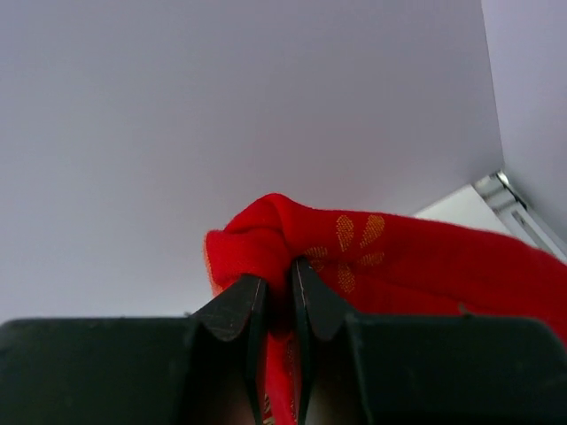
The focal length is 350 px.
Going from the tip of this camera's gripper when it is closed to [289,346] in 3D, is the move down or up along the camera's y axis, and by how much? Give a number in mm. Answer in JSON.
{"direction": "down", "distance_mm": 26}

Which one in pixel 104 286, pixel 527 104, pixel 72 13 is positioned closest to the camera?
pixel 72 13

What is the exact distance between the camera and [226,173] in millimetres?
402

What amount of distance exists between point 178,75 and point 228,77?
0.043 metres

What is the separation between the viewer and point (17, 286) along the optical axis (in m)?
0.464

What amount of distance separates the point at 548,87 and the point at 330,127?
0.668 ft

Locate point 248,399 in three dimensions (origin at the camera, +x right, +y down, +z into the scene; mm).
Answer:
(-6, 34, 62)

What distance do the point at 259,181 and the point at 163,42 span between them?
0.194 m

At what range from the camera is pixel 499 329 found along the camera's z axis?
32mm

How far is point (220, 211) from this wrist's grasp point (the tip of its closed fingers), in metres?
0.312

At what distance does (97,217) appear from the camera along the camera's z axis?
404 millimetres

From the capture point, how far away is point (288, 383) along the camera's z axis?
11.6cm

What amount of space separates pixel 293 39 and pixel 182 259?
13.67 inches

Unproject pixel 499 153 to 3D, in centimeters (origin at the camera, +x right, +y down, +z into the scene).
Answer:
(32.2, -9.0, 50.3)

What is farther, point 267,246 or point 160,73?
point 160,73

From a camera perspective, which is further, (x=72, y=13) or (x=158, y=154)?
(x=158, y=154)

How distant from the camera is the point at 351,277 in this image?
0.141 meters

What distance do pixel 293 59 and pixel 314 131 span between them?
9.2cm

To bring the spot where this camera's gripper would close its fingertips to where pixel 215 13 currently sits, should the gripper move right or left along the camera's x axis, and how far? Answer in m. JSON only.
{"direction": "left", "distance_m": 0.048}

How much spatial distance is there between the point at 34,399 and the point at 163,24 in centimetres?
29.3

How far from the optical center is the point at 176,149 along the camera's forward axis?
1.173 feet

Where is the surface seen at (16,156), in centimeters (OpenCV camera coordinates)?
(-24.7, -5.5, 31.8)

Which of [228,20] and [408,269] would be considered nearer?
[408,269]

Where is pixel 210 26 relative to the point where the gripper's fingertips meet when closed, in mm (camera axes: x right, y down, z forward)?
(-53, -169, 122)

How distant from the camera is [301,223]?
0.433 feet

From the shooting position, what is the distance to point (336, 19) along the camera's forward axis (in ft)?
0.959

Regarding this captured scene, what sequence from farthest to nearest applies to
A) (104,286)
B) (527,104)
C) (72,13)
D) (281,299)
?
(104,286) → (527,104) → (72,13) → (281,299)
